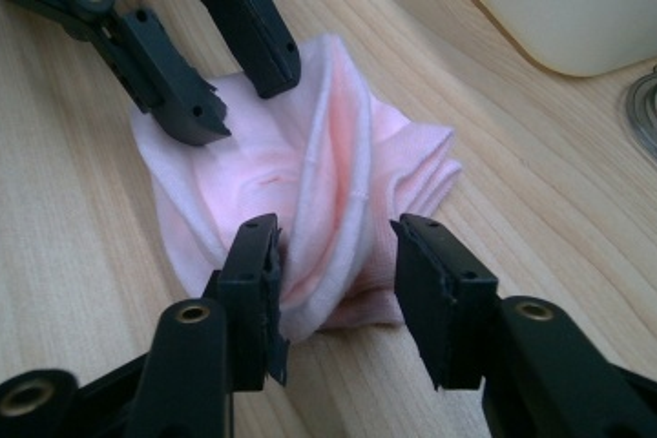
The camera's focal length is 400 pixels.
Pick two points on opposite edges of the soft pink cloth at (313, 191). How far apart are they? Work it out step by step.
True span ≈ 8.9 cm
Edge pixels: (163, 233), (443, 156)
Apparent span = √((443 - 163)² + (233 - 156)²) = 290 px
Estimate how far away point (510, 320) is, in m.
0.06
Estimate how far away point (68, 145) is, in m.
0.14
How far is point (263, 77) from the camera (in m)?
0.13
